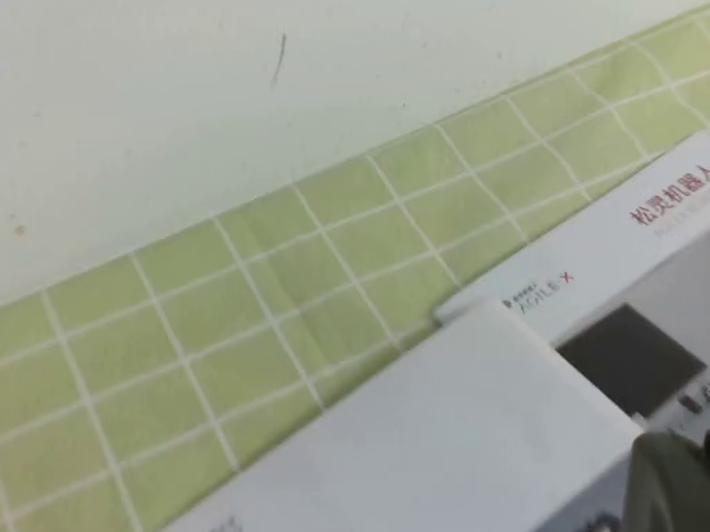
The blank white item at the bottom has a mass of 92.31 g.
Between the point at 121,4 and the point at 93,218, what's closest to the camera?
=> The point at 121,4.
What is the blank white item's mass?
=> The blank white item's mass is 92.31 g.
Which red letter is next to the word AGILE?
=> X
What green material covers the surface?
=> Cloth
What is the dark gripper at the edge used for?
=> Grasping objects
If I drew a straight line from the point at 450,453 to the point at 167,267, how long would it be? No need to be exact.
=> 20 centimeters.
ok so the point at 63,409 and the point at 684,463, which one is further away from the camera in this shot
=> The point at 63,409.
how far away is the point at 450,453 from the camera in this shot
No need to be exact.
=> 40 centimeters.
